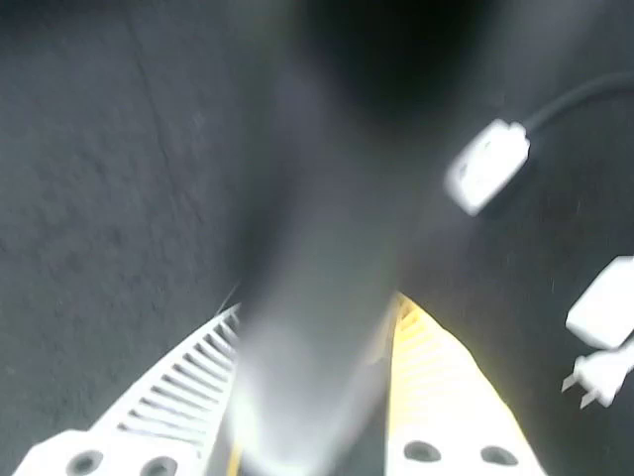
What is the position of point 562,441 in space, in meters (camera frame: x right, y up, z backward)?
(0.153, -0.125, -0.270)

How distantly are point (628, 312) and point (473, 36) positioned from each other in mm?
201

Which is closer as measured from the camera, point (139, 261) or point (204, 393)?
point (204, 393)

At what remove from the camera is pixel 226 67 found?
34.1cm

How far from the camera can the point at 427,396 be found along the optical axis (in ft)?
0.278

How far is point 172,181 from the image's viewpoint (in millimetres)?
336

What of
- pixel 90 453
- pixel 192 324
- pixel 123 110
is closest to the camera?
pixel 90 453

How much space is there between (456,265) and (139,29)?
30.0cm

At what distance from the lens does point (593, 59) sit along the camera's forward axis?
0.299 meters

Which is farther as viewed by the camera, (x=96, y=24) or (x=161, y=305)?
(x=96, y=24)

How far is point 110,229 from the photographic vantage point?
33.8cm

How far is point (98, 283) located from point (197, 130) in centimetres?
13.5

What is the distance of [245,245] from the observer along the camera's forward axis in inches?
12.59

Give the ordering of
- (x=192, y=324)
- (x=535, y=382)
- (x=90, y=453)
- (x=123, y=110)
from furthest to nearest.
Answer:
(x=123, y=110) > (x=192, y=324) > (x=535, y=382) > (x=90, y=453)

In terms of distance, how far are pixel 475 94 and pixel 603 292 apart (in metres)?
0.147

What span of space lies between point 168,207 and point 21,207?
0.401 ft

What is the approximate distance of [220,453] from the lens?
0.257 feet

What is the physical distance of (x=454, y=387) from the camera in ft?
0.282

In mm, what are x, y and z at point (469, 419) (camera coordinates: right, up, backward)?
(28, -32, -78)

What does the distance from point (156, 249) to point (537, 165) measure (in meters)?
0.269

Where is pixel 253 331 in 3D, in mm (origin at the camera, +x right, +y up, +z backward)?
(-13, -25, -113)

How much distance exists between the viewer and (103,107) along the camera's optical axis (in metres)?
0.353
